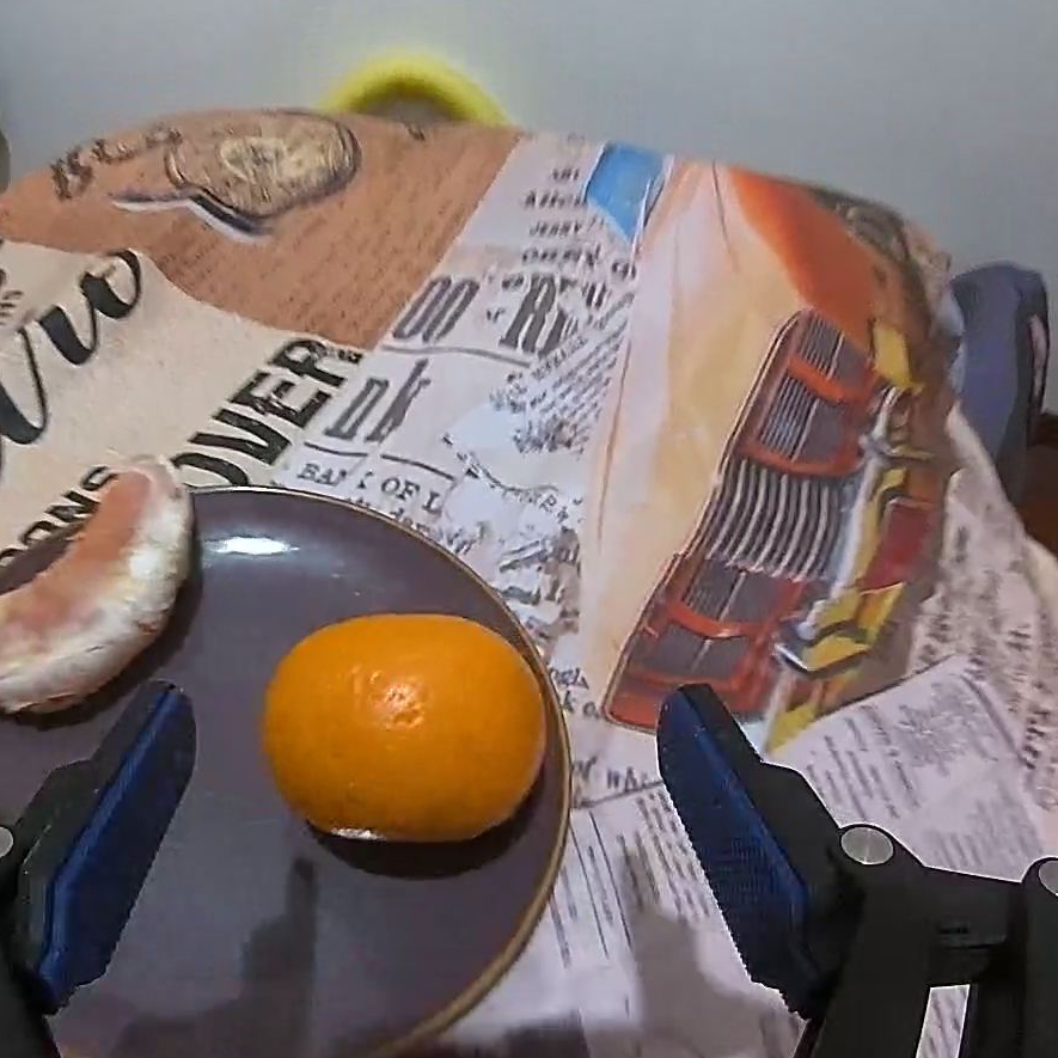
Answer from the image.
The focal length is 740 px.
**Question:** Would a rightward swipe starting at the peeled segment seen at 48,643, as seen by the camera, head toward the small orange seen at 399,723?
**Answer:** yes

**Question:** If the small orange seen at 399,723 slid into the peeled segment, which way would the peeled segment get knocked from the camera's view, right or left?
**Answer:** left

**Question:** If the image were cropped to keep only x < width / 2, would the part of the dark plate seen at 280,955 be cut out?
**Answer:** no

